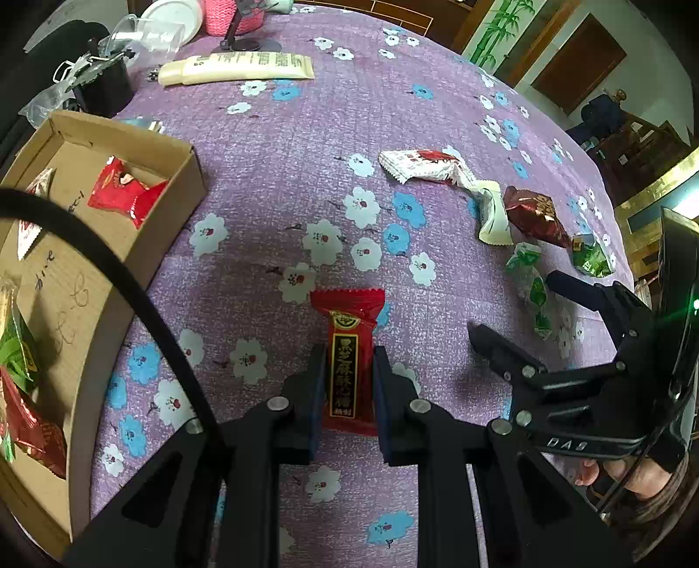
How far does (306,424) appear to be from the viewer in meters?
0.070

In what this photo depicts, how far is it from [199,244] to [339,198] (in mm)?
83

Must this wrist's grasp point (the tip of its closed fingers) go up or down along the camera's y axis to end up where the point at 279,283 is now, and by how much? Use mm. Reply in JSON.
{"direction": "up", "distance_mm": 37}

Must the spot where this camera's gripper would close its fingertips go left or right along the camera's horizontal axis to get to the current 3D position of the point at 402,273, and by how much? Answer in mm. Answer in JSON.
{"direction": "right", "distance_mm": 31}

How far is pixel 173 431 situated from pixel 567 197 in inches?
16.63

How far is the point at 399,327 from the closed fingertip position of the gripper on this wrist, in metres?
0.032

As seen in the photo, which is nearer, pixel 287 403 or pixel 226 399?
pixel 287 403

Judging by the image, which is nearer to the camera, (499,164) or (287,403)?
(287,403)

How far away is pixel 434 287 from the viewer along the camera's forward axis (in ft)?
0.490

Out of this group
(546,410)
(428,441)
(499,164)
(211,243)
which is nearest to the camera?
(428,441)

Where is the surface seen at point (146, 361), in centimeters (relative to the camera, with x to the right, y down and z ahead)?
(-9.7, 3.5, 10.0)

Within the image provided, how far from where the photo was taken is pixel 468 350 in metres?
0.144

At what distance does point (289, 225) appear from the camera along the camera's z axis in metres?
0.138

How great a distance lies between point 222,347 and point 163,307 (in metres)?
0.037

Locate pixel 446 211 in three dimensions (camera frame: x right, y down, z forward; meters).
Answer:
(0.069, -0.053, 0.170)

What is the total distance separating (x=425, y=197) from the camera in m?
0.169

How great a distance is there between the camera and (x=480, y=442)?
2.40 inches

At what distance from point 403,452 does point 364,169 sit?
15.9 centimetres

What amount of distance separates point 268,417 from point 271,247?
8.7 centimetres

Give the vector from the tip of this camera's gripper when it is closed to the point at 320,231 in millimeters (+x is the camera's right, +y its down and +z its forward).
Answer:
(-14, -65, 12)

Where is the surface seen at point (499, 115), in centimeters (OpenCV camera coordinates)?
(18.9, -21.4, 24.2)

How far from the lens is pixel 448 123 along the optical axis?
0.678 ft

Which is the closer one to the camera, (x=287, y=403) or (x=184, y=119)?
(x=287, y=403)

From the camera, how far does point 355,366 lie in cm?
10.8

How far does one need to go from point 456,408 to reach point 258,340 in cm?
11.3

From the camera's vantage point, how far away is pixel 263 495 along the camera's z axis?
4.3 cm

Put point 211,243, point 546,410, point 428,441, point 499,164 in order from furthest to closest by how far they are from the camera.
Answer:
point 499,164
point 211,243
point 546,410
point 428,441
